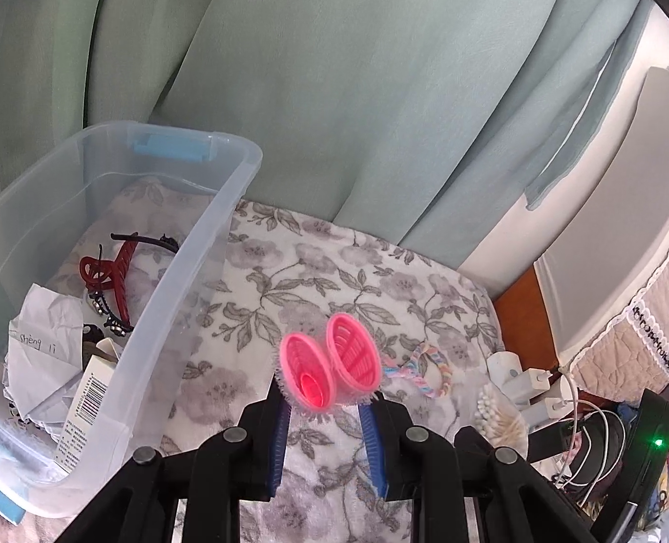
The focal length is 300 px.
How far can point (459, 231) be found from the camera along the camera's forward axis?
17.62 inches

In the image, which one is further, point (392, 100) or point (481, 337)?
point (481, 337)

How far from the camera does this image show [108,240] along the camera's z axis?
1.040ft

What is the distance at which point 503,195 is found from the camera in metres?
0.382

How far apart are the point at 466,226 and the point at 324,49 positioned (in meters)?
0.324

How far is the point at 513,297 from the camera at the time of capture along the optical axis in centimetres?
45.6

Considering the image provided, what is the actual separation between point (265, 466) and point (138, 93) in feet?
1.324

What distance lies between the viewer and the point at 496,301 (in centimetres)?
50.3

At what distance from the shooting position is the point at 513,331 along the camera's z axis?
1.401 ft

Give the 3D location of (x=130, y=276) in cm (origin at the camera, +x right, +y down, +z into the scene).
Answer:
(-24.1, 0.1, 29.9)

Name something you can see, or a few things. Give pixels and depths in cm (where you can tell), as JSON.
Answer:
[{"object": "flowered blanket", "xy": [323, 269], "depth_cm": 40.6}, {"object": "clear plastic bin", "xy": [205, 259]}]

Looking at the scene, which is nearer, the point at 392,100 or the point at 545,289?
the point at 392,100

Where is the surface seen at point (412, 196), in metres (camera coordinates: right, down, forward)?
(0.106, -0.103, 0.392)

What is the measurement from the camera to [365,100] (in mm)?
309

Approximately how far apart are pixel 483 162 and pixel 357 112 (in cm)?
16.8

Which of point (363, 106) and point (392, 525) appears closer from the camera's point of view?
point (392, 525)

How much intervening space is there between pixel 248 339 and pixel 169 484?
9.83 inches

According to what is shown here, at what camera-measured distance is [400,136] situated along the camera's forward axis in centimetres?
32.6
